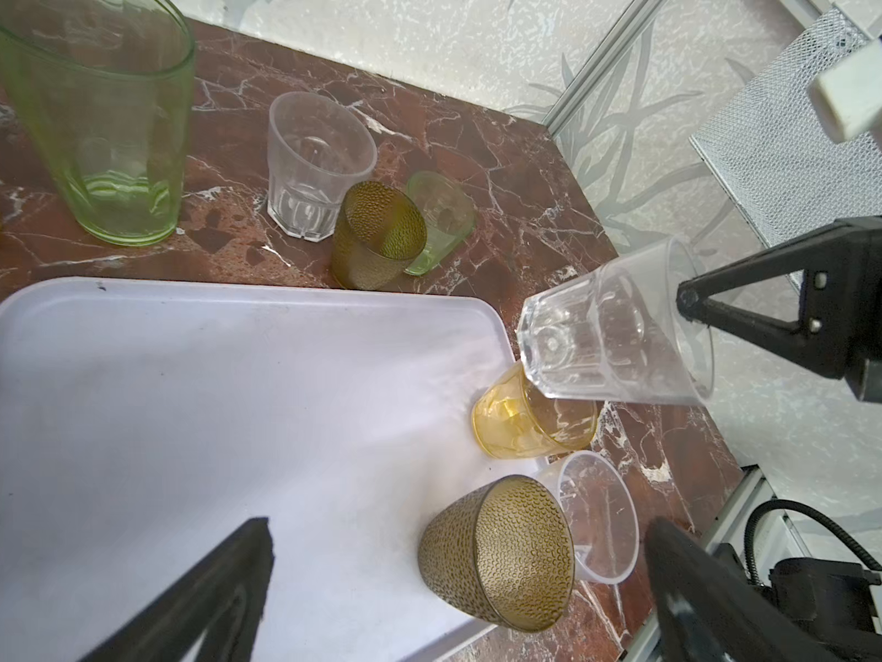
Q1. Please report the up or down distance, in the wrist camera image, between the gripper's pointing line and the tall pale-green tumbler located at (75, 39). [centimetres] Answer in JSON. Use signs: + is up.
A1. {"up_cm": 12.9}

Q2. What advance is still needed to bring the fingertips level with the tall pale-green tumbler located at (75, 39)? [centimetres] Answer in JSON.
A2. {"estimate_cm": 18.7}

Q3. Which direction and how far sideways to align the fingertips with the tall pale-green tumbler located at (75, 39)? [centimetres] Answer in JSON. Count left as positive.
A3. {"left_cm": 21.2}

